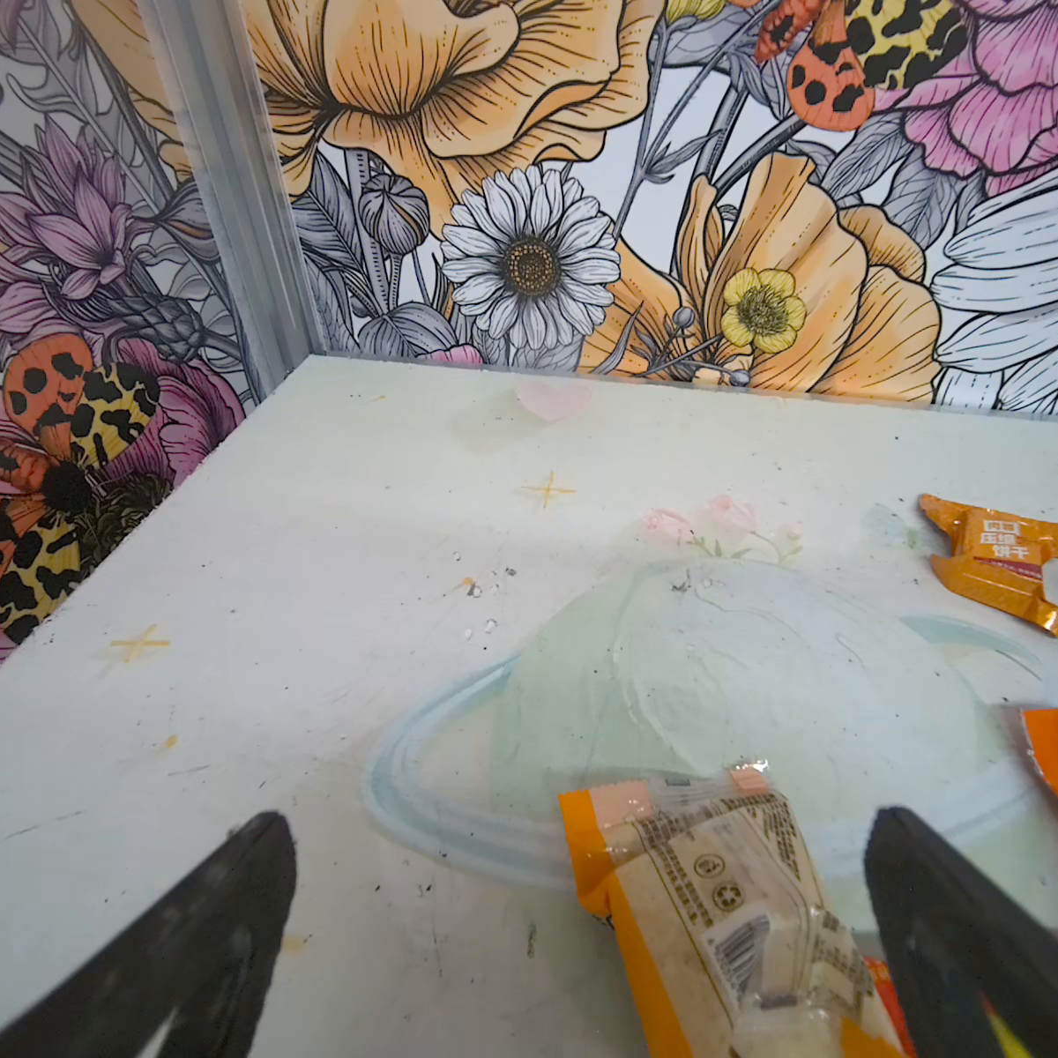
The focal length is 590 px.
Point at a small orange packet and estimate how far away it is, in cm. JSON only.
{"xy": [1002, 545], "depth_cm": 27.6}
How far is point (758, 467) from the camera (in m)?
0.352
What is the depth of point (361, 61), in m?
0.367
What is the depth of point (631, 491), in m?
0.332
